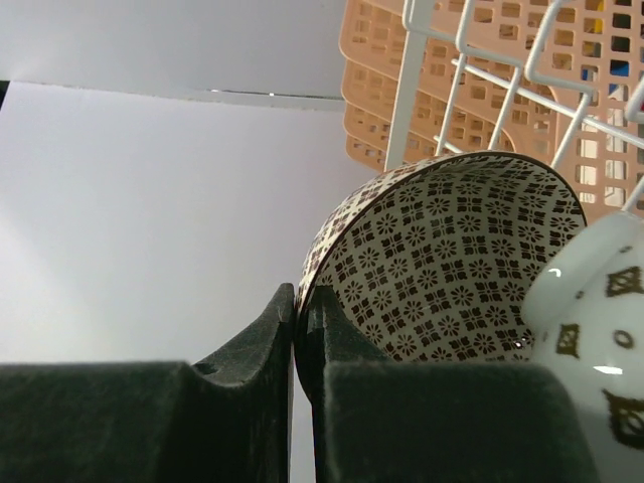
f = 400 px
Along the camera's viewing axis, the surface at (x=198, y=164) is 660 mm out.
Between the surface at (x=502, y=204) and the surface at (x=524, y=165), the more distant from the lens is the surface at (x=502, y=204).
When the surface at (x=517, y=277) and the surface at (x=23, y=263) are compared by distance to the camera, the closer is the surface at (x=517, y=277).
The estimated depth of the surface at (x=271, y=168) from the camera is 646 mm.
